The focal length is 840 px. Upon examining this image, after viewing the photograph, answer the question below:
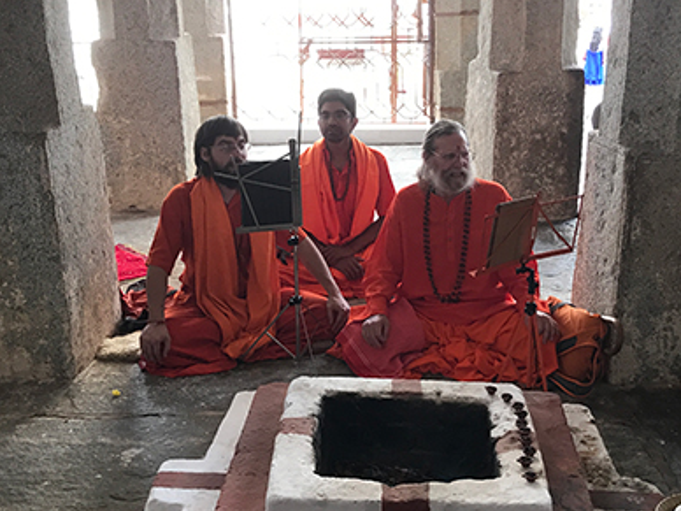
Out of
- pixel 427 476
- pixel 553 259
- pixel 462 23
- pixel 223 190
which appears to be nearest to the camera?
pixel 427 476

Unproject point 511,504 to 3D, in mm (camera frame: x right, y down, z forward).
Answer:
(456, 664, 2220)

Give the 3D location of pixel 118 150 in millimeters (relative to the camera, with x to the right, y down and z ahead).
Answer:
(-1823, -863, 6987)

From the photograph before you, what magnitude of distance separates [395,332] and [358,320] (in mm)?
246

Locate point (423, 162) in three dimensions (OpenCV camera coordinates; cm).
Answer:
(38, -42, 381)

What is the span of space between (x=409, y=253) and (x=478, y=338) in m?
0.49

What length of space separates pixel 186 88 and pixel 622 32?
433cm

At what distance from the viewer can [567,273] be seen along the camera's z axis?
5396 mm

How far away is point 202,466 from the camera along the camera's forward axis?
9.12 feet

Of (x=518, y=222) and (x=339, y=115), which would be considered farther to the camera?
(x=339, y=115)

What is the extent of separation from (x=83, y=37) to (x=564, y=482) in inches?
558

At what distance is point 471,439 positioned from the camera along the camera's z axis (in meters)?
2.82

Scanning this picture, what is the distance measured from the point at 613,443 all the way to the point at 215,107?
685cm

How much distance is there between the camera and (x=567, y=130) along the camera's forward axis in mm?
6531

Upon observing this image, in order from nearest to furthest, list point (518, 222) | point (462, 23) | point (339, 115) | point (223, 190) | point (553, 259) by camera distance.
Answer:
point (518, 222) → point (223, 190) → point (339, 115) → point (553, 259) → point (462, 23)

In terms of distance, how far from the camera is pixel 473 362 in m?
3.67

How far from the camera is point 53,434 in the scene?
3.33m

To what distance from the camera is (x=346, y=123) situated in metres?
4.74

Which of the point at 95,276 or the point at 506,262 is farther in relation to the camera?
the point at 95,276

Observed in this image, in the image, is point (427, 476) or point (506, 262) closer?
point (427, 476)

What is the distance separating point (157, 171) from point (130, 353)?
325 cm

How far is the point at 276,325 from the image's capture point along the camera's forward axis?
409 cm

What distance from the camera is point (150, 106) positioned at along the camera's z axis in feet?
22.5
